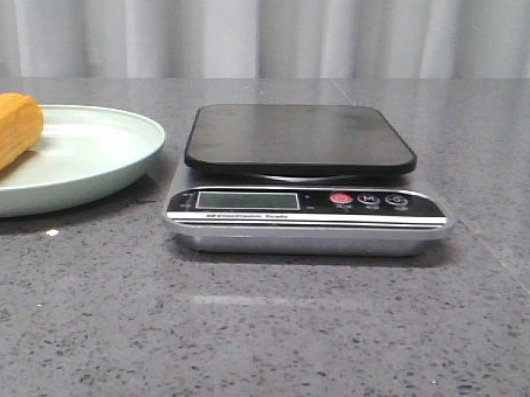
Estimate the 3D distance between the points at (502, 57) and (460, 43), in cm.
6.1
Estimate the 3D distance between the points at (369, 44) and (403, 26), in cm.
5.5
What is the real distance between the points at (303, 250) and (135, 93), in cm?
54.4
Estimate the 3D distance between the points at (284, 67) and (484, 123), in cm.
30.6
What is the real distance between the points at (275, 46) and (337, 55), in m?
0.11
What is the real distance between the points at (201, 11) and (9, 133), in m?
0.45
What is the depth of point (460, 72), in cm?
82.7
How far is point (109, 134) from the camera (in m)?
0.47
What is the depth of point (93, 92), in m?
0.85
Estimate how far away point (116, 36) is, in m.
0.80
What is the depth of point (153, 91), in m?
0.78
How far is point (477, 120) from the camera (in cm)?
84.7
